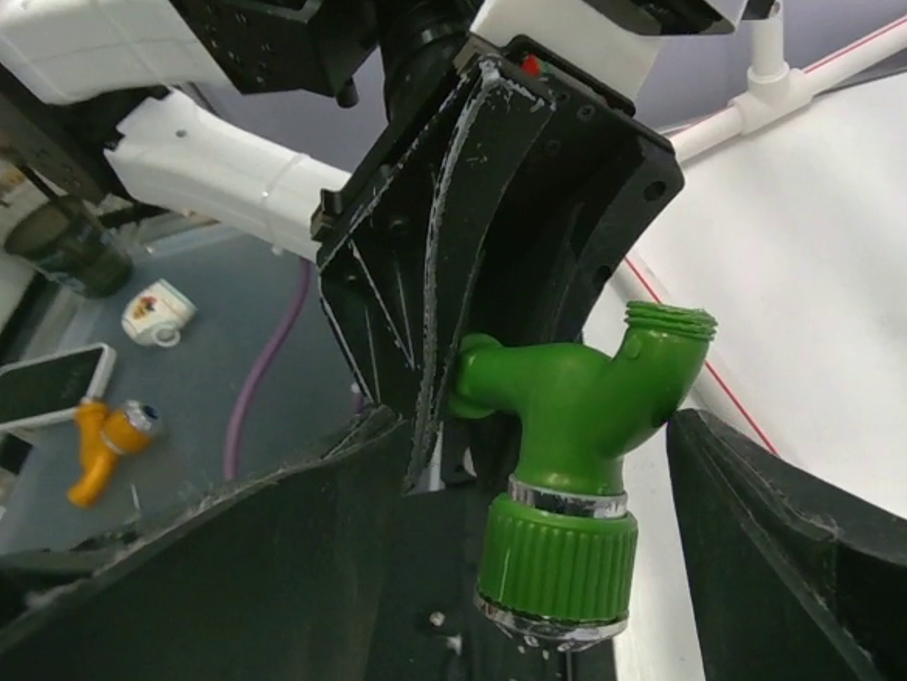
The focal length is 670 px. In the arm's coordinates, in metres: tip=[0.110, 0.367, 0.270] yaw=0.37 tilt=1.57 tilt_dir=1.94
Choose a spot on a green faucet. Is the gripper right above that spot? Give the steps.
Green faucet: pixel (591, 400)
Where the gripper would land: (535, 421)
Offset right in the picture ≈ 0.013 m
Offset up in the picture ≈ 0.000 m
Picture right, in the arm's axes = (cos(yaw), sin(yaw)) = (cos(0.37), sin(0.37)) = (0.932, 0.362)
Picture up, in the arm's axes = (-sin(yaw), cos(yaw)) = (-0.362, 0.932)
Move = offset right · picture right + offset up · picture up = 0.013 · (0.932, 0.362) + 0.000 · (-0.362, 0.932) = (0.012, 0.005) m
Target = tip + move = (0.110, 0.367) + (0.012, 0.005) = (0.122, 0.372) m
Length of the move = √(0.012² + 0.005²) = 0.013 m
Lined up (within 0.02 m)? 0.013 < 0.02, so yes
